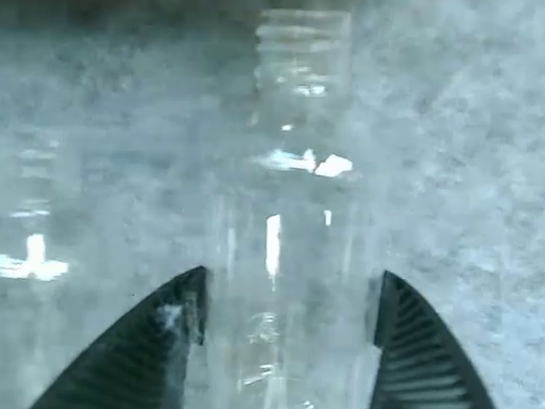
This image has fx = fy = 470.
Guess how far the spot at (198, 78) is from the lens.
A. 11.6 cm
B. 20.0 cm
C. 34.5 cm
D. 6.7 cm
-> A
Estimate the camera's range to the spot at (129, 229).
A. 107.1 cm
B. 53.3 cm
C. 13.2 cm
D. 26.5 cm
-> C
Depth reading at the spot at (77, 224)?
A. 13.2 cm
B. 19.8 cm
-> A
